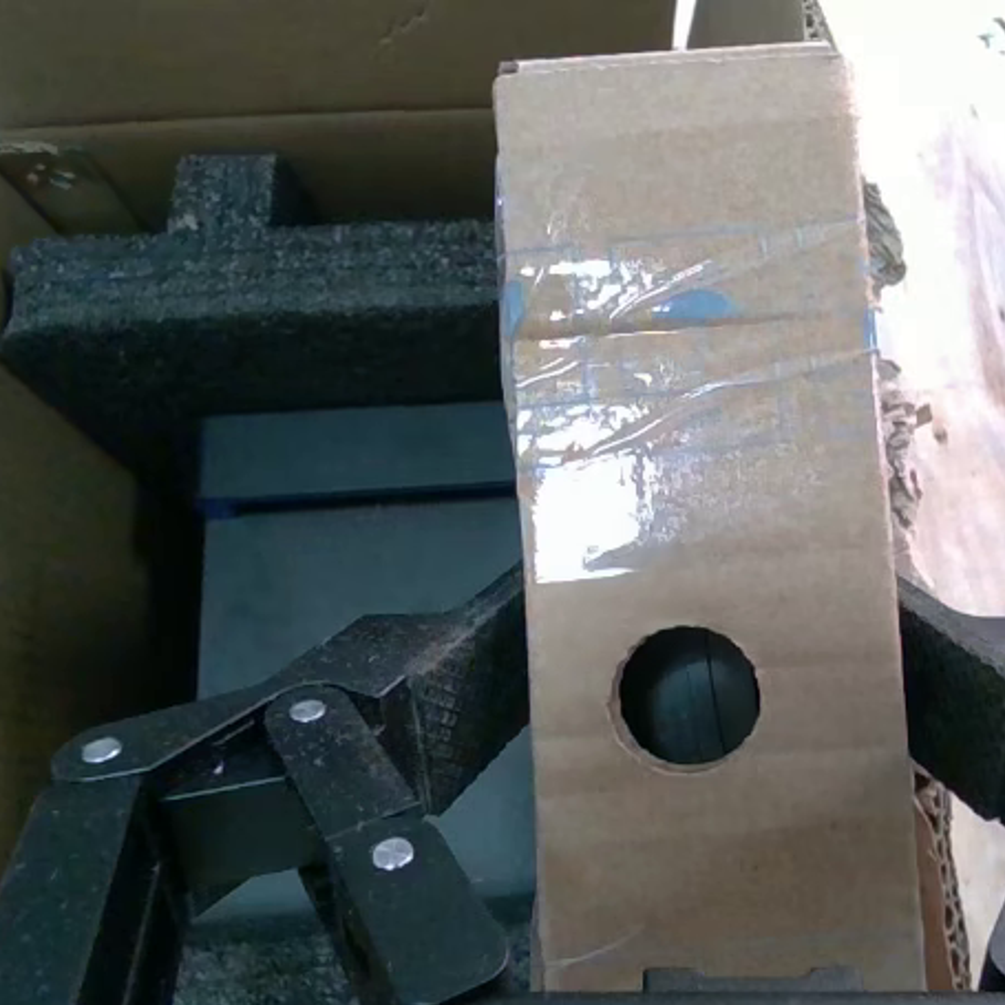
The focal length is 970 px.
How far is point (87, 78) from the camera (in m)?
0.355
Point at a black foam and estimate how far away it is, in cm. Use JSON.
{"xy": [250, 312], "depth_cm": 36.0}
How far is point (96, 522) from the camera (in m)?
0.445
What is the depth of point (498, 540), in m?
0.446
